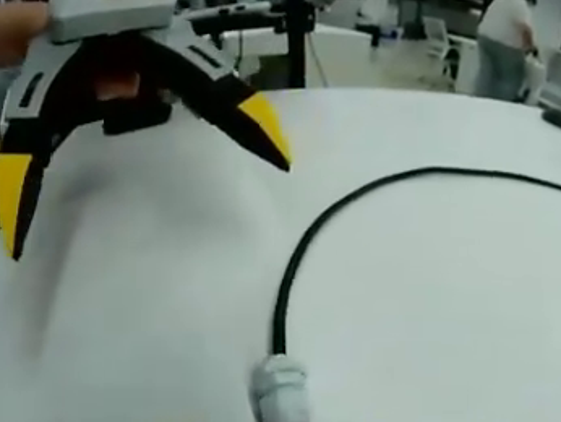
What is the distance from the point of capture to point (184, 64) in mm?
194

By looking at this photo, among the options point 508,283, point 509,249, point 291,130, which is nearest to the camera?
point 508,283

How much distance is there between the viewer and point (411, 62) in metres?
4.541

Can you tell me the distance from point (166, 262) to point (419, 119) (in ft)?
1.333

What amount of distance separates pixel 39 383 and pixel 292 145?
311 mm

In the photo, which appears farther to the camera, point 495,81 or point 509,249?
point 495,81

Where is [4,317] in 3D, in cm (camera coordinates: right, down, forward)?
(-18.5, 6.2, 16.7)

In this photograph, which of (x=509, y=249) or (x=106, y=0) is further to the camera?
(x=509, y=249)

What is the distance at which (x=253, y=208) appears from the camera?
0.259 m

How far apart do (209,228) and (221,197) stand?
42 mm

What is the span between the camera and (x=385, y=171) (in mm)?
314

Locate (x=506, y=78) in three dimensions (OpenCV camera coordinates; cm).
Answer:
(225.8, -144.2, 276.3)

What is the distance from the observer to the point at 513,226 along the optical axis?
0.806ft

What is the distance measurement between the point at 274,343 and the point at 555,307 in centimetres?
18.9

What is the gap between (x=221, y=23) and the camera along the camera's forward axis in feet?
1.553

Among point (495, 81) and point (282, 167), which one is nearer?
point (282, 167)

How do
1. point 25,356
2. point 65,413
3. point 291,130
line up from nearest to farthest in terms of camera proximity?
point 65,413
point 25,356
point 291,130

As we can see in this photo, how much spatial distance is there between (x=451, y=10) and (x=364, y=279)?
20.143 ft

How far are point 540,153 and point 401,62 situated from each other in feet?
15.885

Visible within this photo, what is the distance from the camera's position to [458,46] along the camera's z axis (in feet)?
11.907

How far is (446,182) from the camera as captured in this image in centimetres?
30.1

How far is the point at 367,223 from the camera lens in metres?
0.244

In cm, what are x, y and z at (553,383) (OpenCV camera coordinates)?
(15.2, 8.5, 12.6)
